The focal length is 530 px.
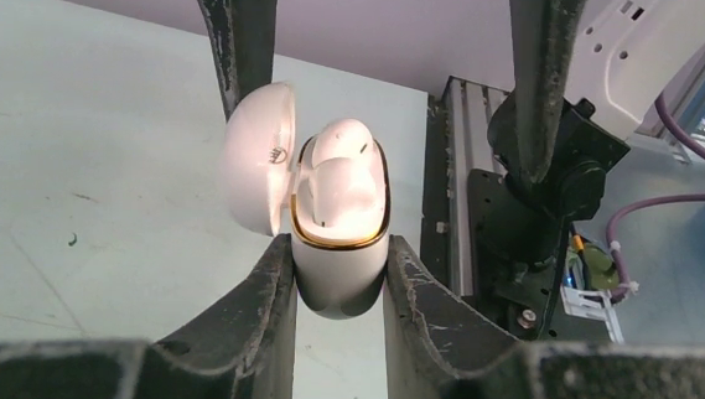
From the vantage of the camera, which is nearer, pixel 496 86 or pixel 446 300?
pixel 446 300

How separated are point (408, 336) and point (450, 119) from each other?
22.55 inches

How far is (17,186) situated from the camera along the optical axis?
1.330ft

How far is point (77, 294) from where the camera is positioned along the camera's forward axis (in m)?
0.346

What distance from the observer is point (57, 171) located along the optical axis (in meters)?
0.425

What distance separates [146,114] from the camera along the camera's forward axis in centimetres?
50.7

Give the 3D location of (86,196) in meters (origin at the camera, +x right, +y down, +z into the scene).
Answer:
(-0.206, -0.003, 0.411)

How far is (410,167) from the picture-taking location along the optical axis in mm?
531

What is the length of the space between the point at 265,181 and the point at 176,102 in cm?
46.5

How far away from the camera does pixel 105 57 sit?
57.3 centimetres

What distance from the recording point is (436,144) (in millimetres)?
592

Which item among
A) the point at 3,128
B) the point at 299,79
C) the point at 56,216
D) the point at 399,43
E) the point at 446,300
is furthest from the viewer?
the point at 399,43

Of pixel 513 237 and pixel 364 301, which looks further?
pixel 513 237

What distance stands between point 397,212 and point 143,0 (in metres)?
0.465

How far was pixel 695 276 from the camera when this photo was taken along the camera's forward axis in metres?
0.489

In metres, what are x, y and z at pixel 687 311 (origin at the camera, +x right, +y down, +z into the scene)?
(0.283, 0.095, 0.449)

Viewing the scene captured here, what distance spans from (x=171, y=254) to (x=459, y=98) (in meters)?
0.419

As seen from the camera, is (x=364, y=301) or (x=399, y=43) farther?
(x=399, y=43)

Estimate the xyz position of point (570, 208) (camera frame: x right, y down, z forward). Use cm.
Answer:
(15.1, 0.6, 36.9)

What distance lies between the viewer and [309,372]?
0.338 m

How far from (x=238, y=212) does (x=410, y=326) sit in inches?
1.75

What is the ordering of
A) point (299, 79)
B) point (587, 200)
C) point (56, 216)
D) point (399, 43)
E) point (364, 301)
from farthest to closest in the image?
1. point (399, 43)
2. point (299, 79)
3. point (56, 216)
4. point (587, 200)
5. point (364, 301)

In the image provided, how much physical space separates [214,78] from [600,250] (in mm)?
430
